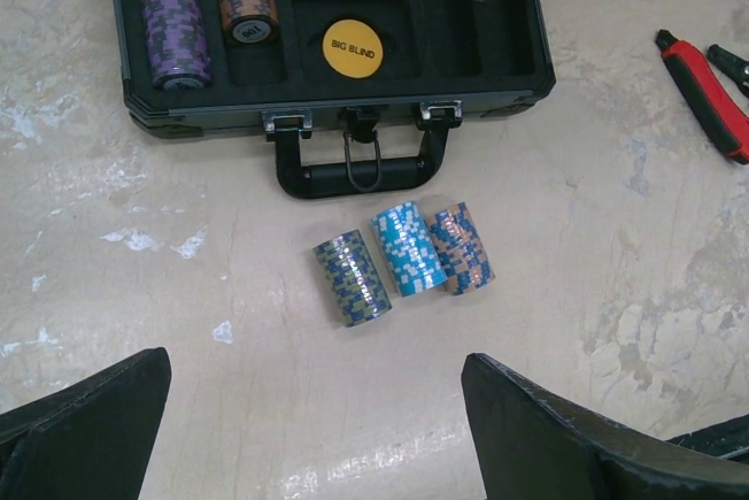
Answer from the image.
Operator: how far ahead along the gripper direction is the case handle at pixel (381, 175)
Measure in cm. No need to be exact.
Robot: 24 cm
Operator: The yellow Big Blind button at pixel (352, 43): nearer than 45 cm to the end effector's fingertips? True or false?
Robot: true
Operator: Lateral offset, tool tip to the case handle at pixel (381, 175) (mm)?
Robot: right by 40 mm
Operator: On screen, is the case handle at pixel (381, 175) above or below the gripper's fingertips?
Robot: above
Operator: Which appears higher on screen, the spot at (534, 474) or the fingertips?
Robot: the fingertips
